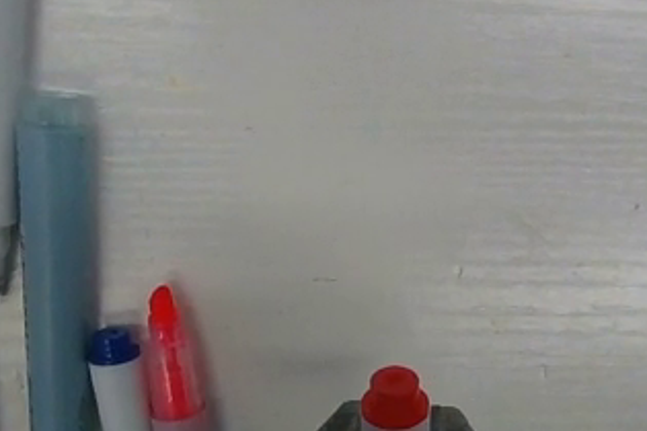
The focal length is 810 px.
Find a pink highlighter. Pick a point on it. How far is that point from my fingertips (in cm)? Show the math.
Where the fingertips would meet: pixel (401, 419), depth: about 14.9 cm
Pink highlighter: pixel (177, 403), depth: about 16.0 cm
Forward = object depth - fingertip depth = 16.0 - 14.9 = 1.1 cm
Right of the fingertips: about -4.5 cm
Down from the fingertips: about -0.2 cm
Straight-line distance = sqrt(forward^2 + right^2 + down^2) = sqrt(1.1^2 + (-4.5)^2 + (-0.2)^2) = 4.6 cm
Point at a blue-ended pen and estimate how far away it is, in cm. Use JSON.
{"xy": [54, 126], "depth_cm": 13.8}
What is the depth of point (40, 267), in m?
0.145
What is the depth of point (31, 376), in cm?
15.2
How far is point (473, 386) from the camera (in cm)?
17.6
